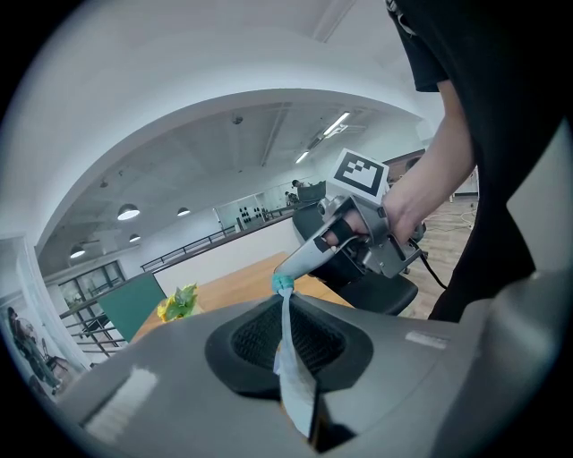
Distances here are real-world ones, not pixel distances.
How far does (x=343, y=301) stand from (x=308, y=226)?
641mm

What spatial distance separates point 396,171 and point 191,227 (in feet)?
25.903

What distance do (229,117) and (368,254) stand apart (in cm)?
360.2

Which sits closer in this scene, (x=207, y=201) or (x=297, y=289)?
(x=297, y=289)

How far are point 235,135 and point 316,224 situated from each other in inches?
143.34

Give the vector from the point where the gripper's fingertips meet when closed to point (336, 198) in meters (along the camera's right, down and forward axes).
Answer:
(0.053, -0.091, 0.048)

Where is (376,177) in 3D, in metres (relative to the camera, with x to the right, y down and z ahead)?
(0.105, -0.059, 0.135)

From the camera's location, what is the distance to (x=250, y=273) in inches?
30.90

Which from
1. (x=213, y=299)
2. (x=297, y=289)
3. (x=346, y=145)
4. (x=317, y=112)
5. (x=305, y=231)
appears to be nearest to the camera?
(x=297, y=289)

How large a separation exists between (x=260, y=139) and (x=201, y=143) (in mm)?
1798

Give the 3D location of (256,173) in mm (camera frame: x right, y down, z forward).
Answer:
(-1268, -2347, 5412)

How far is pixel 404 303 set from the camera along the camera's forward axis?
50.8cm

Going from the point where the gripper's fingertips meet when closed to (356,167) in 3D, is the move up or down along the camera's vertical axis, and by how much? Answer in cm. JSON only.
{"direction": "up", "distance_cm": 12.6}

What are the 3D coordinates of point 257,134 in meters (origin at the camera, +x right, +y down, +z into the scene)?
(-0.847, -2.742, 3.435)

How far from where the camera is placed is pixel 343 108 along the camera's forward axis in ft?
9.659

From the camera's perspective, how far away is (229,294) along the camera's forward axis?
0.610 m

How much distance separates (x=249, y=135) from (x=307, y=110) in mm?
1741

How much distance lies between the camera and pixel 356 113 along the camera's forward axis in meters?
3.229

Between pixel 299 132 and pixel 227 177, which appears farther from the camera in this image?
pixel 227 177

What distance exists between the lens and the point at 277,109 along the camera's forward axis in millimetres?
2480

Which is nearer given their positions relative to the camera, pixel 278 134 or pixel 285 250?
pixel 285 250

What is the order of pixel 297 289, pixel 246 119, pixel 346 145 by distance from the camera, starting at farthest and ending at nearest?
pixel 346 145 > pixel 246 119 > pixel 297 289

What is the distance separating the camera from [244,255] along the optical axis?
90.3 centimetres

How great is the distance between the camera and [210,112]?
940 millimetres

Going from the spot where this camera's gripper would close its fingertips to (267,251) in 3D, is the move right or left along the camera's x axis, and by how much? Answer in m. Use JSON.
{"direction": "left", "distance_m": 0.145}

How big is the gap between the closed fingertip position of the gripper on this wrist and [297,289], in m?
0.434

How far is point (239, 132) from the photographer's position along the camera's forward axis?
10.000ft
